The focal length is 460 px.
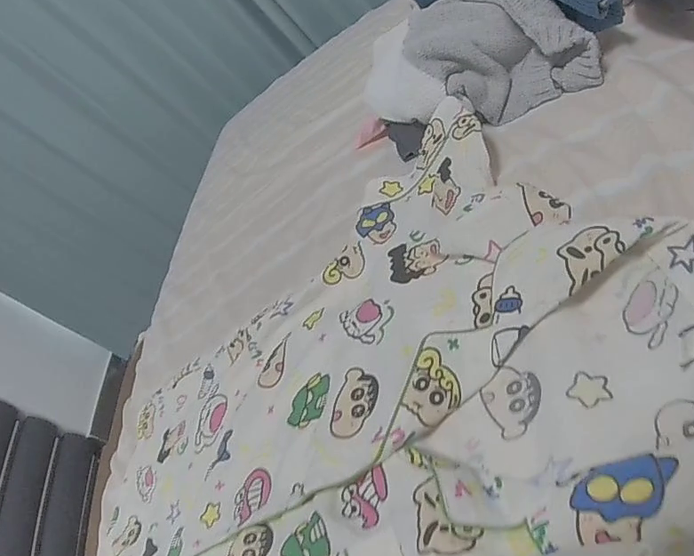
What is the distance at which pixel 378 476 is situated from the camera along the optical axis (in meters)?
0.264

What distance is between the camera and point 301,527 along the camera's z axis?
0.910ft

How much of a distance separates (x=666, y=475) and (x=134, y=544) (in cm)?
50.2

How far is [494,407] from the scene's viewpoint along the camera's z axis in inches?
9.81

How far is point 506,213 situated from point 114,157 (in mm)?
1733

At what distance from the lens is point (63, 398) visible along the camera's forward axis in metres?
1.991

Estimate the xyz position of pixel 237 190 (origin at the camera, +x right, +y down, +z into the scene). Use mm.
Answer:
(-201, -163, 887)

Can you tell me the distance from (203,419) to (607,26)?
1.822ft

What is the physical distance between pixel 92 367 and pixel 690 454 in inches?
99.61

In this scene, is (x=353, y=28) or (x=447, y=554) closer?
(x=447, y=554)

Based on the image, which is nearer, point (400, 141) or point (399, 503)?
point (399, 503)

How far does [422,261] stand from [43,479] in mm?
2014

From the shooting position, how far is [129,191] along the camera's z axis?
179.4cm

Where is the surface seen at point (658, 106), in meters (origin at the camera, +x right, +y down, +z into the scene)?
(0.231, -0.151, 0.316)

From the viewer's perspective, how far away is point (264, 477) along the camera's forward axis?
35.1 cm

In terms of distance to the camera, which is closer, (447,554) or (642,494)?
(642,494)

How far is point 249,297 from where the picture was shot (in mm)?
571

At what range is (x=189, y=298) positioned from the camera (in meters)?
0.735

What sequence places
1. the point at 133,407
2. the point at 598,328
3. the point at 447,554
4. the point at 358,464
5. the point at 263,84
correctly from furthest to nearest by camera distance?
the point at 263,84, the point at 133,407, the point at 358,464, the point at 598,328, the point at 447,554

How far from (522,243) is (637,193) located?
0.088m

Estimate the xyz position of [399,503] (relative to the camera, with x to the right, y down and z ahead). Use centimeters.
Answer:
(2.7, 12.7, 24.2)

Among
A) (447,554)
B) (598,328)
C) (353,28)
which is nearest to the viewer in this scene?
(447,554)

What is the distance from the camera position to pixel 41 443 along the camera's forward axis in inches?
68.93
